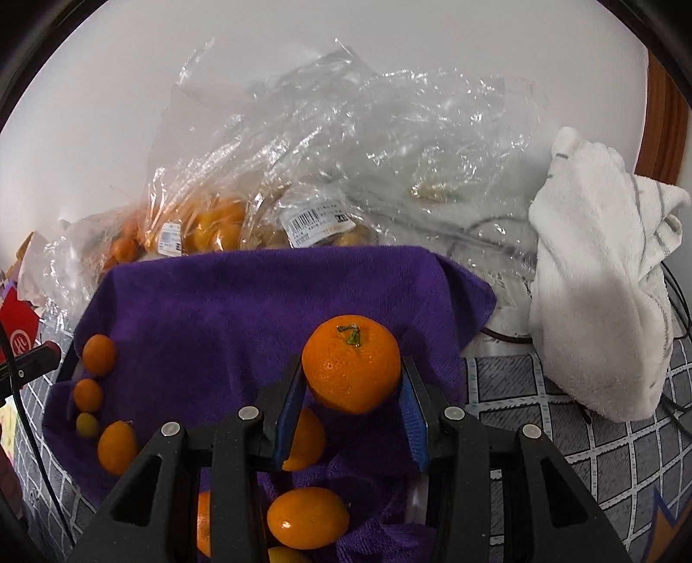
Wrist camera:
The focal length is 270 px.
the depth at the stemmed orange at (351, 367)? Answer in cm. Approx. 9.6 centimeters.
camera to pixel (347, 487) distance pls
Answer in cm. Approx. 10.3 centimeters.
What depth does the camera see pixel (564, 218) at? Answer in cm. Approx. 12.6 centimeters.
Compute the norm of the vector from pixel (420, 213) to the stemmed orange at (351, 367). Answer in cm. Approx. 15.5 centimeters.
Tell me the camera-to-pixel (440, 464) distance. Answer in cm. Approx. 6.3 centimeters.
